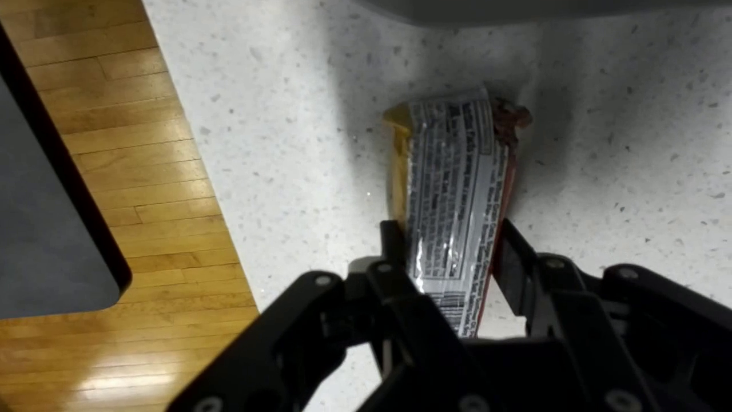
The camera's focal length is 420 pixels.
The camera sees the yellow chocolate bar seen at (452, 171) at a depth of 13.9 centimetres.
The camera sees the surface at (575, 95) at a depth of 15.3 centimetres.
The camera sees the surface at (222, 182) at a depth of 17.7 centimetres.
